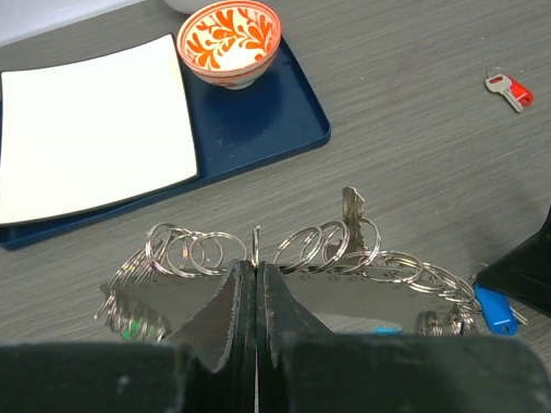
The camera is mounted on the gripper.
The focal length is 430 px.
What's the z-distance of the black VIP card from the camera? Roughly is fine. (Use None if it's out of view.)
None
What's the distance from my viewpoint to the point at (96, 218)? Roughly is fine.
418 mm
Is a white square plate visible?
yes
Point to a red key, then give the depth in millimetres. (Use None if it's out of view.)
(511, 91), 456 mm
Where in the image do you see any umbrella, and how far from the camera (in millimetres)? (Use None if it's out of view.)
None
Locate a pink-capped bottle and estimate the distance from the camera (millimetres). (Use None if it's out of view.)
None
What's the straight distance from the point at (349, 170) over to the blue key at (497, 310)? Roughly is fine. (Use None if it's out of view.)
181 mm
